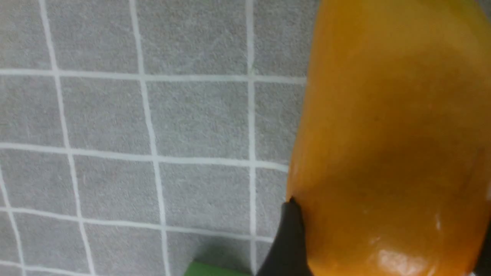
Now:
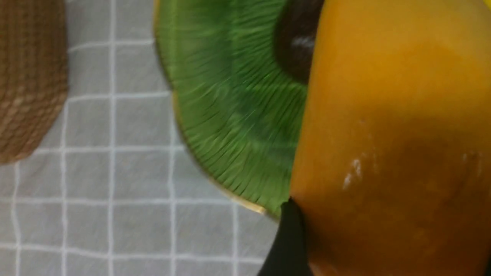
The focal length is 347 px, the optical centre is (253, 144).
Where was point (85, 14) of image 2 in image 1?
out of view
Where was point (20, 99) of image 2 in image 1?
out of view
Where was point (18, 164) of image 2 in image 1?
out of view
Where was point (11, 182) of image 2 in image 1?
out of view
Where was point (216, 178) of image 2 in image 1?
out of view
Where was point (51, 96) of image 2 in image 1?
out of view
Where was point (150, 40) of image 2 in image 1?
out of view
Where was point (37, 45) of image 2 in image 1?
out of view
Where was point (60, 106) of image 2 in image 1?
out of view
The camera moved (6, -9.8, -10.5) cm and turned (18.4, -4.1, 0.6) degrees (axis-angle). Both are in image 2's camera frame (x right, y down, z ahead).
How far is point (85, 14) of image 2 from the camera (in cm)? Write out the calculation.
Match in image 1: out of view, so can't triangulate
Depth by eye: about 27.7 cm
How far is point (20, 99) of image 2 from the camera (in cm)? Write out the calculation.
Match in image 1: out of view, so can't triangulate
Depth by eye: about 24.4 cm
